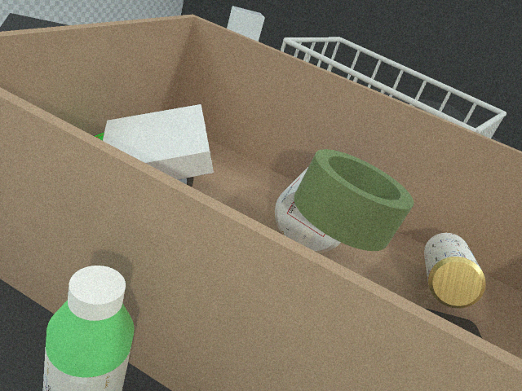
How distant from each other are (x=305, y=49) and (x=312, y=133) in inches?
7.49

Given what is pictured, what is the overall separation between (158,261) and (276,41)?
10.972 ft

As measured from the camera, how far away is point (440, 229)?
620 mm

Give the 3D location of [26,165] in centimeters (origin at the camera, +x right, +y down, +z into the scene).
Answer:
(-16.4, -2.1, 32.1)

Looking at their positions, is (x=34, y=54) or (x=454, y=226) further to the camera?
(x=454, y=226)

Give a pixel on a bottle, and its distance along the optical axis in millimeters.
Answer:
(90, 335), 254 millimeters

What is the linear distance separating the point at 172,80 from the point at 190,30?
0.075 m

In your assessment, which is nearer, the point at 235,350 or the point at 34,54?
the point at 235,350

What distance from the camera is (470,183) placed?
581mm

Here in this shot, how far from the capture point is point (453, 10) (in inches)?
105.61

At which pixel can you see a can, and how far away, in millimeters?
[453, 271], 452 millimeters

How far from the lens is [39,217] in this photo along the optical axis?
13.27 inches

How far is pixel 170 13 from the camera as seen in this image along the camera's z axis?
378.2 centimetres

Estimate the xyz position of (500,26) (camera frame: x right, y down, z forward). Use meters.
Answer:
(1.343, -0.949, 2.567)

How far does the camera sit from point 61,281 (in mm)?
356

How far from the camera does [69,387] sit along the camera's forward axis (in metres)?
0.266

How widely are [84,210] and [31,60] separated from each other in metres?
0.205

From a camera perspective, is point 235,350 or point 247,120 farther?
point 247,120

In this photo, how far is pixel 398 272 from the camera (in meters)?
0.563
